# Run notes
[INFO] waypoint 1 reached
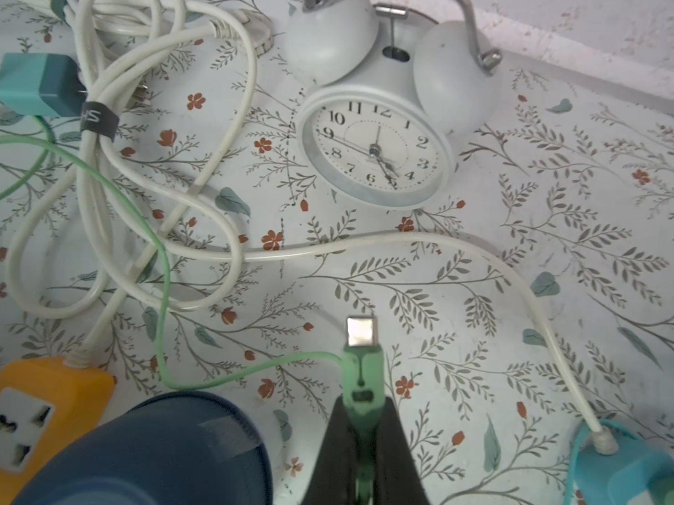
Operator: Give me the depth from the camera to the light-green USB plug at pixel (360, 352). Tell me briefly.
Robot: 8.1 cm from the camera.
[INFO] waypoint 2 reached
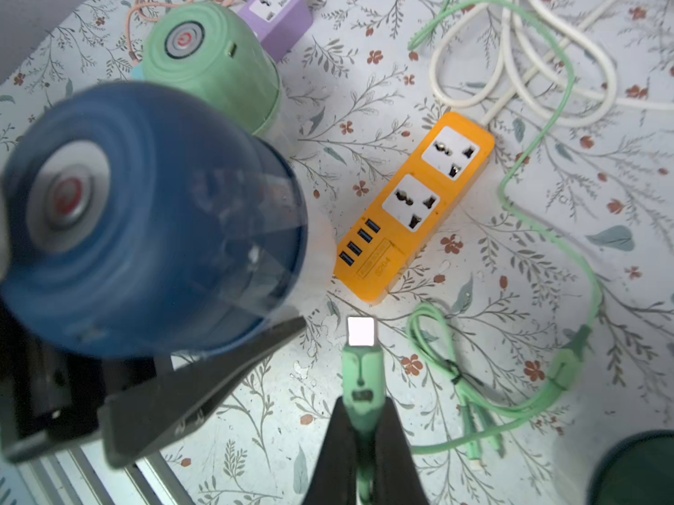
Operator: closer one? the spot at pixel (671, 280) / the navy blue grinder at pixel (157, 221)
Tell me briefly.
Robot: the navy blue grinder at pixel (157, 221)
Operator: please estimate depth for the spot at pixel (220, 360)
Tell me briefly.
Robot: It's roughly 12.8 cm from the lens.
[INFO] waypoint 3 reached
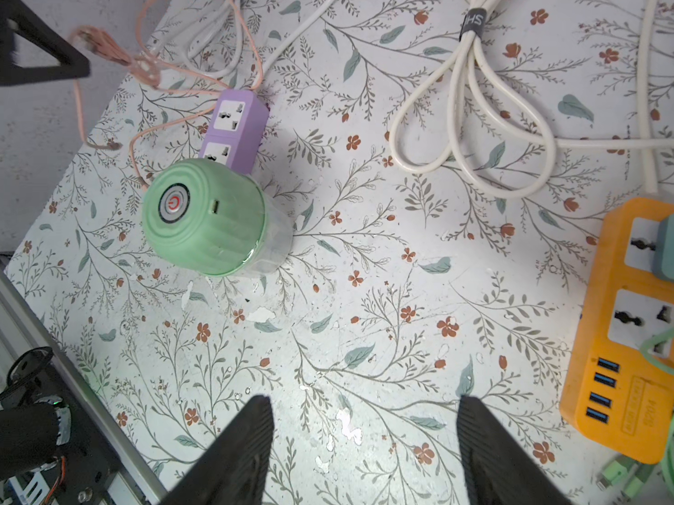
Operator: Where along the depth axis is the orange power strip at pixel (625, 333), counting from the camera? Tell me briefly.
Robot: 18.9 cm from the camera.
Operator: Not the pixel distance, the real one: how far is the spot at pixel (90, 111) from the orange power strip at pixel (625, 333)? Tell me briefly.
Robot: Straight line: 74.1 cm.
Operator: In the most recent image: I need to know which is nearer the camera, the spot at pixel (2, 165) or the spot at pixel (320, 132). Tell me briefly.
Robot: Going with the spot at pixel (320, 132).
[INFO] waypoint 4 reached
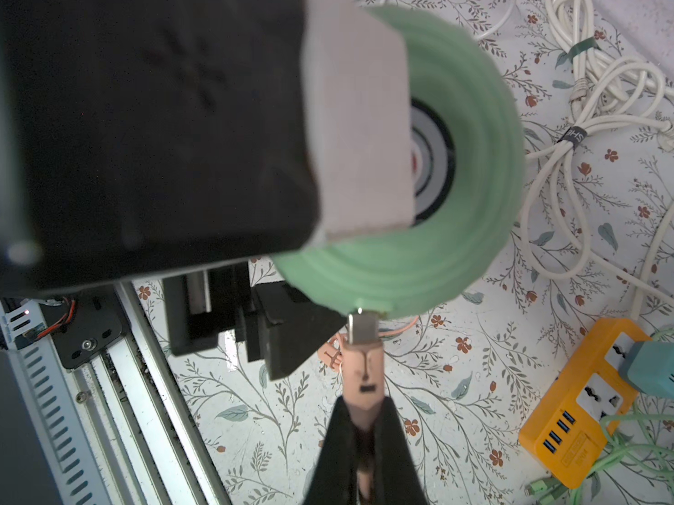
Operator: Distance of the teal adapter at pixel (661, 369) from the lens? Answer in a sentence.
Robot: The camera is 23.7 cm from the teal adapter at pixel (661, 369).
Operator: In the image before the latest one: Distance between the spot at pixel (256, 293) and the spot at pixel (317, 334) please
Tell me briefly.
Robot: Estimated: 8.2 cm.
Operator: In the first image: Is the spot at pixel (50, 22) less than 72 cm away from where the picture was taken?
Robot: Yes.
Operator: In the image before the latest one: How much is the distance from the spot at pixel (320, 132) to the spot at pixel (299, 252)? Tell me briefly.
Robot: About 12.9 cm.
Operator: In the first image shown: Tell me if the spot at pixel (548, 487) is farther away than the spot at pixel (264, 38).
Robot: No.
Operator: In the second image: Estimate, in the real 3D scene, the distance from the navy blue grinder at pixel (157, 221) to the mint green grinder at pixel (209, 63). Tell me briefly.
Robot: Roughly 16.7 cm in a straight line.
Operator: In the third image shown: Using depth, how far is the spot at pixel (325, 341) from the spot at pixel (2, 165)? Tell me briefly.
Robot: Straight line: 55.9 cm.
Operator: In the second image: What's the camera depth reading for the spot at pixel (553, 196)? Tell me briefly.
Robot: About 23.7 cm from the camera.
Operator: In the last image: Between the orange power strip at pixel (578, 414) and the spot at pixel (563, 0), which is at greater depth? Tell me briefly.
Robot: That's the spot at pixel (563, 0).
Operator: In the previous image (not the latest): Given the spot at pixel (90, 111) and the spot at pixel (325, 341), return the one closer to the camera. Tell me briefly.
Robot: Looks like the spot at pixel (325, 341).
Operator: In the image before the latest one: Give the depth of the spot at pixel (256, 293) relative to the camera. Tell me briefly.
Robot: The spot at pixel (256, 293) sits about 33.4 cm away.
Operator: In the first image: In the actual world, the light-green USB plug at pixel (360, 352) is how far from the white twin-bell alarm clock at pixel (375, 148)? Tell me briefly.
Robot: Around 14.2 cm, point to point.
